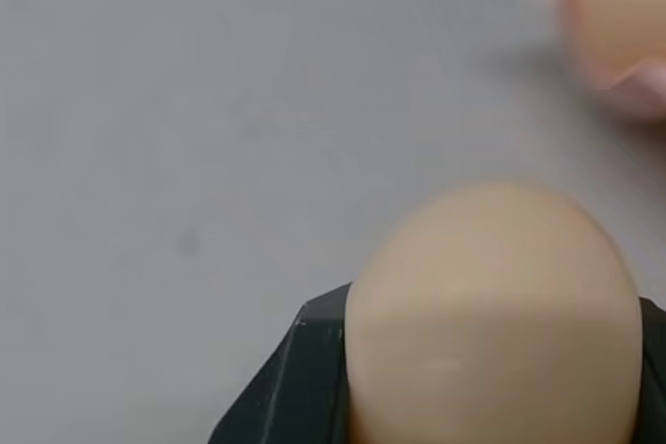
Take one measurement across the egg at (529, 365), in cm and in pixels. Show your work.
Actual size ≈ 3.3 cm
Edge pixels: (347, 365), (640, 365)
Size in pixels = 640 - 347 = 293 px
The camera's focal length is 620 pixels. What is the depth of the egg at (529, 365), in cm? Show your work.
Distance = focal length × actual size / size in pixels = 620 × 3.3 / 293 = 7.0 cm
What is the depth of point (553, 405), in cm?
6.6
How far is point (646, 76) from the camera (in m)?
0.124
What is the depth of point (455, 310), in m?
0.068
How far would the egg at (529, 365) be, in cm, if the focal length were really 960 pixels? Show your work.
Distance = focal length × actual size / size in pixels = 960 × 3.3 / 293 = 10.8 cm
